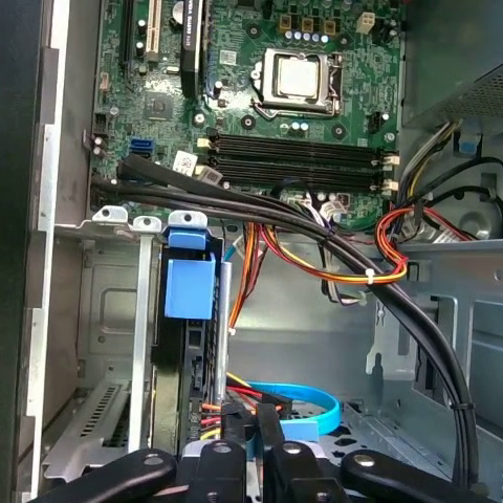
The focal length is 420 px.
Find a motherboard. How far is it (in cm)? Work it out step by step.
Position in the image: (253, 96)
Edge pixels: (94, 105), (396, 114)
Apparent size = sqrt((396 - 94)^2 + (114 - 105)^2) = 302 px
Actual size ≈ 24.5 cm
Distance = focal length * actual size / apparent size = 420 * 24.5 / 302 = 34.1 cm
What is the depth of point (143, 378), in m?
0.187
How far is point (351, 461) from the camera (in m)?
0.104
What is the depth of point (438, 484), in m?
0.095
